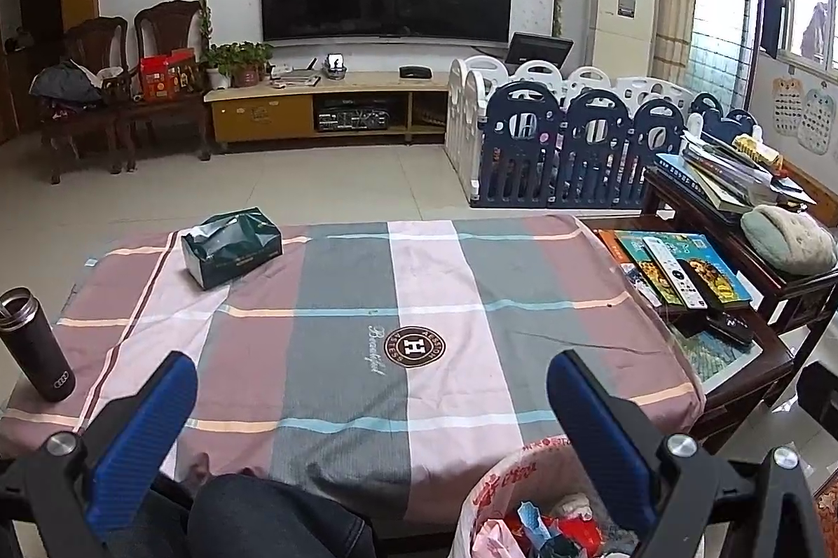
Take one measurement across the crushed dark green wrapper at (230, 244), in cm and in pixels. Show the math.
Physical span ≈ 10.9 cm
Endpoints: (216, 216), (245, 273)
Apparent span = √((245 − 216)² + (273 − 216)²) = 64 px
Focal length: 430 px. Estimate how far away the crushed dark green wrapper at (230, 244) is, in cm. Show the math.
Depth = focal length × physical span ÷ apparent span = 430 × 10.9 ÷ 64 = 73.2 cm
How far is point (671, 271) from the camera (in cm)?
62.8
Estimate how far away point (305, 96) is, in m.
2.40
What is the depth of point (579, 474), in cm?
42.4
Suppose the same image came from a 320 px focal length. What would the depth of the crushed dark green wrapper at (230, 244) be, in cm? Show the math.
Depth = focal length × physical span ÷ apparent span = 320 × 10.9 ÷ 64 = 54.5 cm
